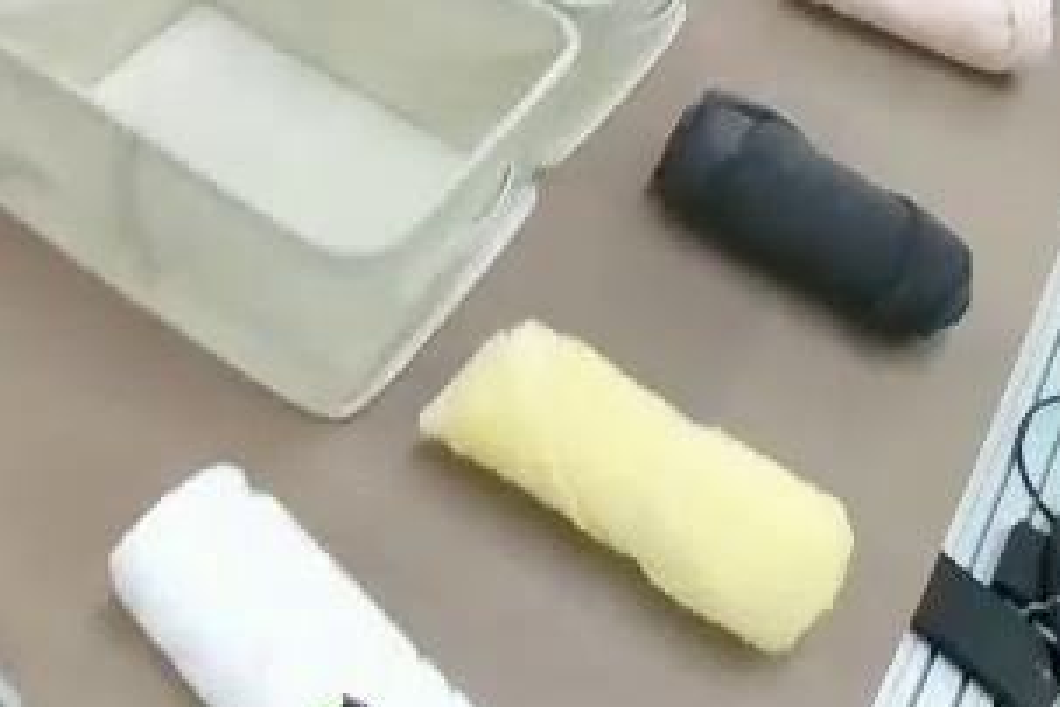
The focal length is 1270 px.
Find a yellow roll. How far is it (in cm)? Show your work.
Position in the image: (736, 537)
Endpoints: (462, 369), (835, 598)
Apparent size = √((835 − 462)² + (598 − 369)²) = 438 px
True size ≈ 21.7 cm
Depth = focal length × true size ÷ apparent size = 1270 × 21.7 ÷ 438 = 62.9 cm
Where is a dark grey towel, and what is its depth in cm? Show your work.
Position in the image: (743, 180)
Endpoints: (673, 130), (957, 317)
Apparent size = √((957 − 673)² + (317 − 130)²) = 340 px
True size ≈ 20.7 cm
Depth = focal length × true size ÷ apparent size = 1270 × 20.7 ÷ 340 = 77.3 cm
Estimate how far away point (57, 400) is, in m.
0.629
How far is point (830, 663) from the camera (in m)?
0.661
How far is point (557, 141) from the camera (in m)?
0.783
